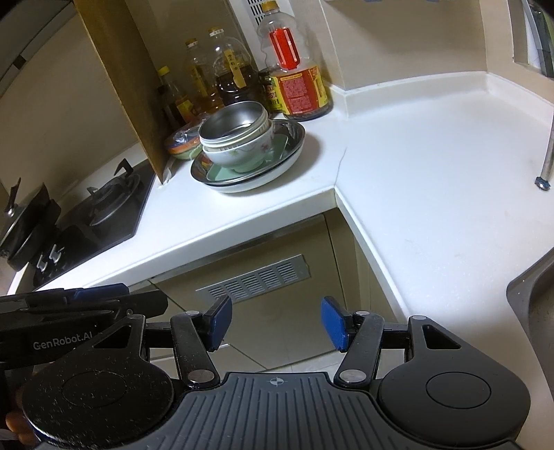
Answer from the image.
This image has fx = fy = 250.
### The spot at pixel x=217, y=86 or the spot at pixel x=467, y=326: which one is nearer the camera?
The spot at pixel x=467, y=326

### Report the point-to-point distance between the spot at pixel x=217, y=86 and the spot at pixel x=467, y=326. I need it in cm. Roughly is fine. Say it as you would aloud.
Sixty-eight centimetres

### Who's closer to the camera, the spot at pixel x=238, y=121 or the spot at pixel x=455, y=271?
The spot at pixel x=455, y=271

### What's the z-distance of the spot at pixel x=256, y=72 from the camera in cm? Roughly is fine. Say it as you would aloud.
Fifty-four centimetres

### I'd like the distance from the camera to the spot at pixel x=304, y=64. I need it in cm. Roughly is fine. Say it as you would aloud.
Forty-five centimetres

